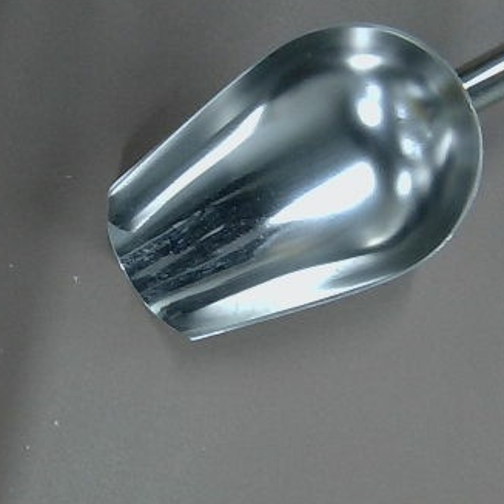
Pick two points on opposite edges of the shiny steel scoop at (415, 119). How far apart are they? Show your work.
True size: about 7.7 cm
Edge pixels: (349, 27), (472, 199)
Size in the image = sqrt((472 - 349)^2 + (199 - 27)^2) = 211 px
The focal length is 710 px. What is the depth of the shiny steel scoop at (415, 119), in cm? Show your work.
Depth = focal length * true size / size in the image = 710 * 7.7 / 211 = 25.9 cm
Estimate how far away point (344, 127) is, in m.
0.276
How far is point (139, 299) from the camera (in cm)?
30.3
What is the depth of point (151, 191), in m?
0.283
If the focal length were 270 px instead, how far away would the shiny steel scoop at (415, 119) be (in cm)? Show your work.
Depth = focal length * true size / size in the image = 270 * 7.7 / 211 = 9.9 cm
